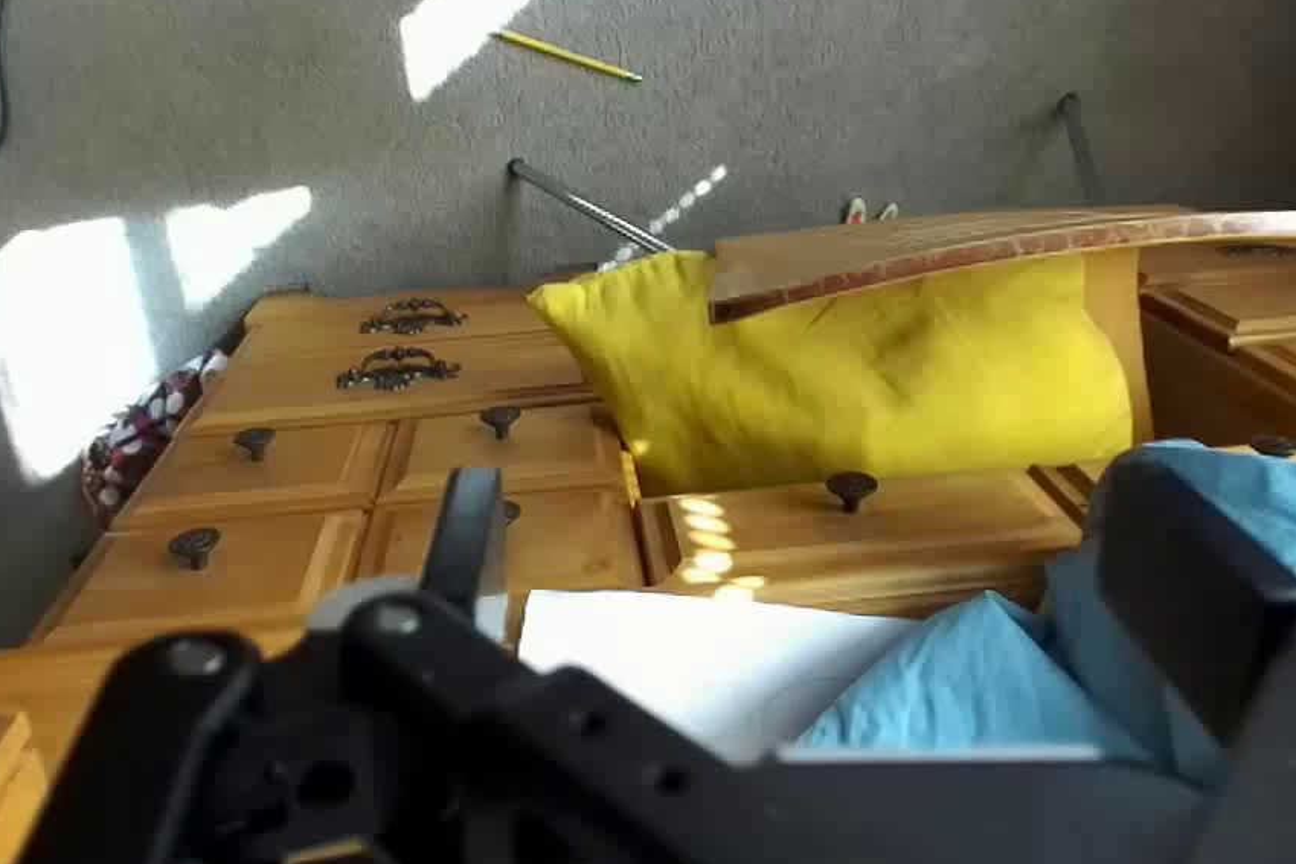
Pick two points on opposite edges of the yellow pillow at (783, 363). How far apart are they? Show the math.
Physical size ~ 37.0 cm
Edge pixels: (590, 379), (1106, 339)
Apparent size = sqrt((1106 - 590)**2 + (379 - 339)**2) = 518 px
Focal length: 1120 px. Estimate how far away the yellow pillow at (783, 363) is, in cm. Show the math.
Depth = focal length * physical size / apparent size = 1120 * 37.0 / 518 = 80.0 cm
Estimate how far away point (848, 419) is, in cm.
79.0
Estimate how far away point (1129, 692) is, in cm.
50.3
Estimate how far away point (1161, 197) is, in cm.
136.8
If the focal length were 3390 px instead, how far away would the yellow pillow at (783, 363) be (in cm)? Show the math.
Depth = focal length * physical size / apparent size = 3390 * 37.0 / 518 = 242.1 cm
